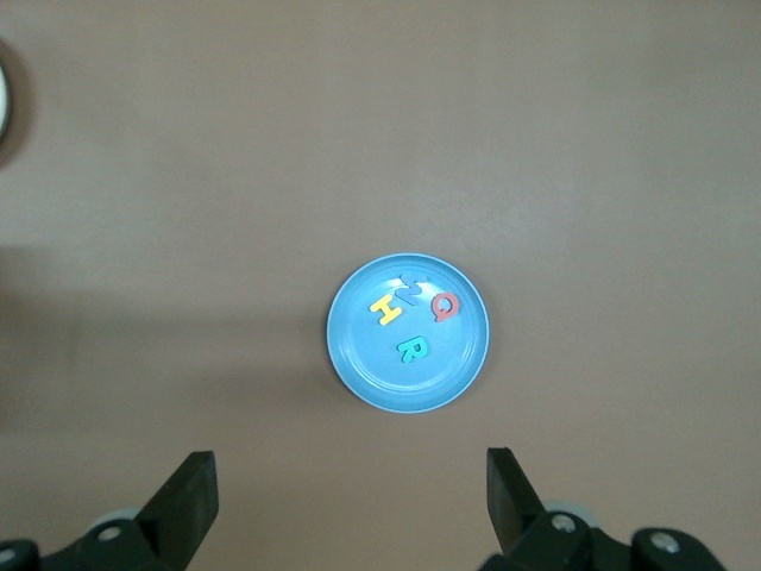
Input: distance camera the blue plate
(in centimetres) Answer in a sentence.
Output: The blue plate sits 58.1 cm from the camera.
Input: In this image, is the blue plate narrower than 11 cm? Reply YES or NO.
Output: NO
